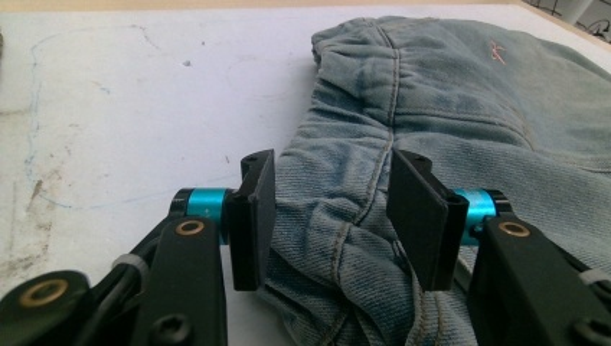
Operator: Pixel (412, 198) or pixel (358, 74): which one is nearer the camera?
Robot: Looks like pixel (412, 198).
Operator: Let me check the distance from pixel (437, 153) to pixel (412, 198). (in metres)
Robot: roughly 0.099 m
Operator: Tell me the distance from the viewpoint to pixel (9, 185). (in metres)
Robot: It's about 0.144 m away.
